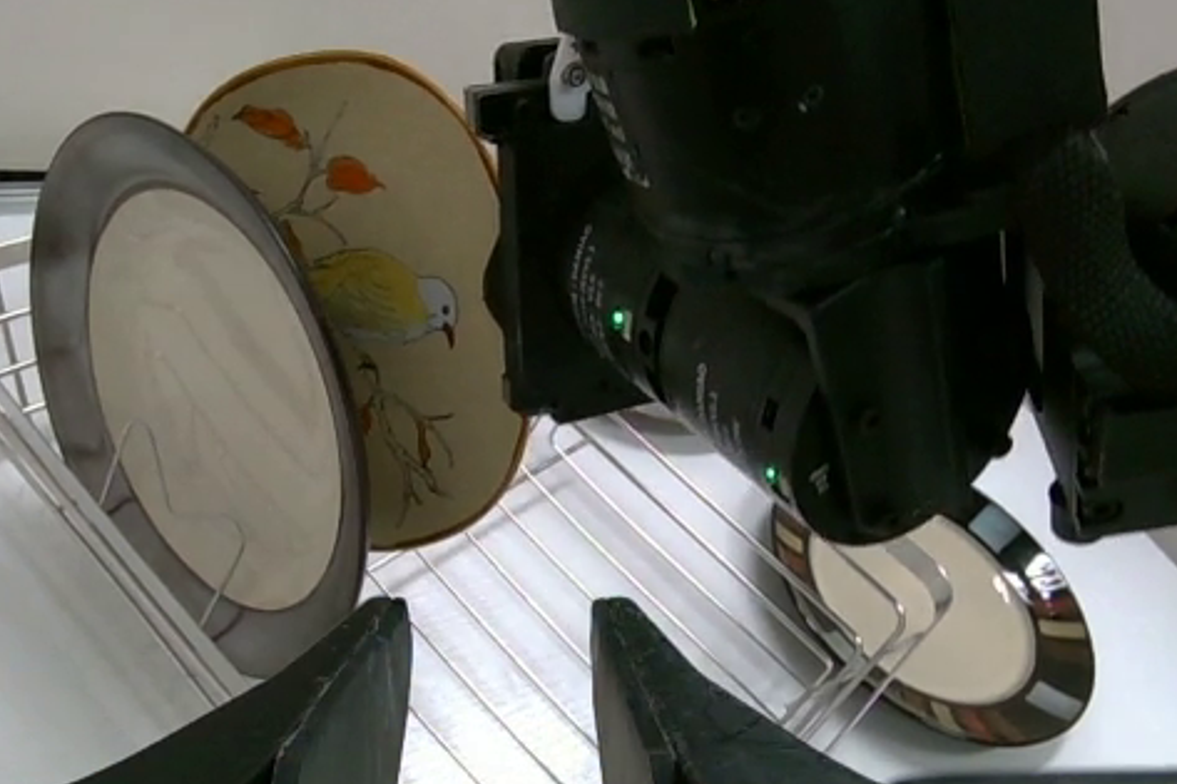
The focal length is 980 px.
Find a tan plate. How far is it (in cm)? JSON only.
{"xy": [374, 270], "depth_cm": 34.3}
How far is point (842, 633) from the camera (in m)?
0.56
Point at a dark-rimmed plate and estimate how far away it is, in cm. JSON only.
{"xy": [202, 394], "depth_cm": 38.2}
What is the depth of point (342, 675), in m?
0.11
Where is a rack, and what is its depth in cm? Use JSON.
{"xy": [553, 643], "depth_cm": 51.2}
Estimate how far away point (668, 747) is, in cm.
8.6
